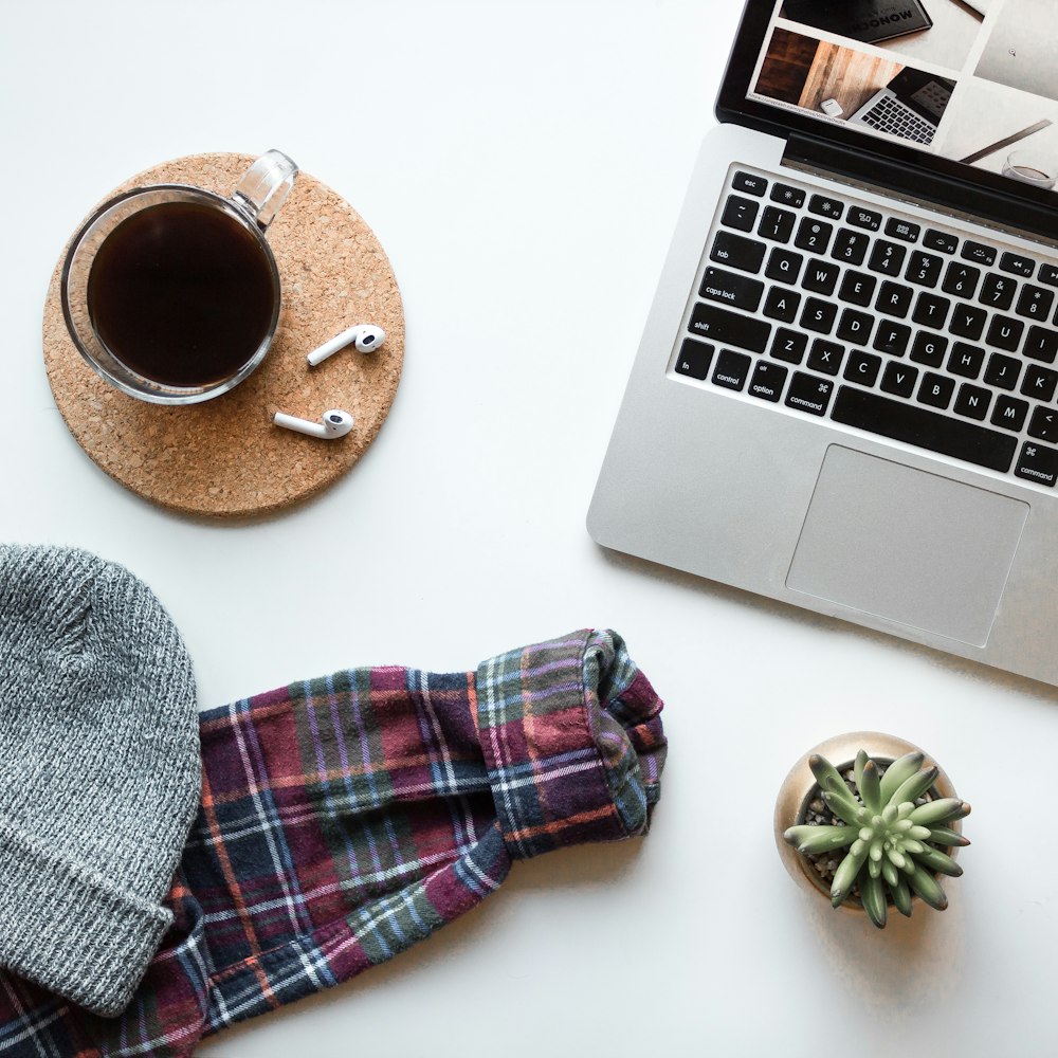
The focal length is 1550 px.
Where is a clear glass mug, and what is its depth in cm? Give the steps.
Position in the image: (179, 286)
Edges: (101, 375), (289, 159)
Size in pixels = √((289 − 101)² + (375 − 159)²) = 286 px
True size ≈ 13.6 cm
Distance = focal length × true size ÷ size in pixels = 1550 × 13.6 ÷ 286 = 73.7 cm
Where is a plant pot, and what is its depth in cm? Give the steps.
Position in the image: (808, 786)
Edges: (781, 858), (899, 740)
Size in pixels = √((899 − 781)² + (858 − 740)²) = 167 px
True size ≈ 8.0 cm
Distance = focal length × true size ÷ size in pixels = 1550 × 8.0 ÷ 167 = 74.3 cm
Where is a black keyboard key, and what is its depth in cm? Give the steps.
Position in the image: (924, 429)
Edges: (835, 401), (1013, 456)
Size in pixels = √((1013 − 835)² + (456 − 401)²) = 186 px
True size ≈ 9.1 cm
Distance = focal length × true size ÷ size in pixels = 1550 × 9.1 ÷ 186 = 75.8 cm
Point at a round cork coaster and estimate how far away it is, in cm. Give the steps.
Position in the image: (240, 420)
Edges: (132, 490), (377, 239)
Size in pixels = √((377 − 132)² + (490 − 239)²) = 351 px
True size ≈ 17.3 cm
Distance = focal length × true size ÷ size in pixels = 1550 × 17.3 ÷ 351 = 76.4 cm
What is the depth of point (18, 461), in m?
0.78
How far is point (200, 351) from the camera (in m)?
0.74
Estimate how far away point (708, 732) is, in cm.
78.6
